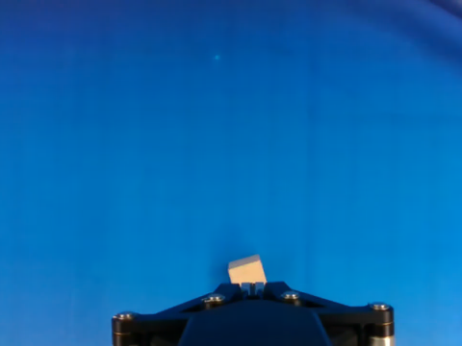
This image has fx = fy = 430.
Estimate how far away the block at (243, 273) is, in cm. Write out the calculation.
Real span: about 3.0 cm
Endpoints: (230, 277), (262, 268)
Span in the image = sqrt((262 - 230)^2 + (277 - 268)^2) = 33 px
Depth = focal length * real span / span in the image = 430 * 3.0 / 33 = 39.1 cm
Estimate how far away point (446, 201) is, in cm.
43.3
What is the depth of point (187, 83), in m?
0.41
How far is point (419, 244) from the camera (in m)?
0.43
